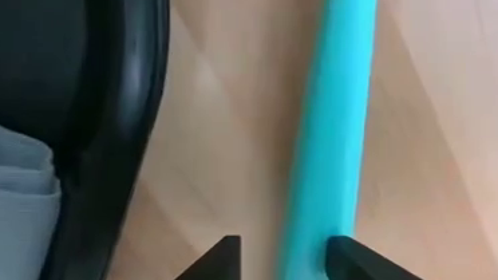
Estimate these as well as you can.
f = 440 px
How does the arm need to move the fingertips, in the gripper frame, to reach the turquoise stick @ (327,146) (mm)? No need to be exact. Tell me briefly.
I'd say 5 mm right, 30 mm up and 2 mm back.
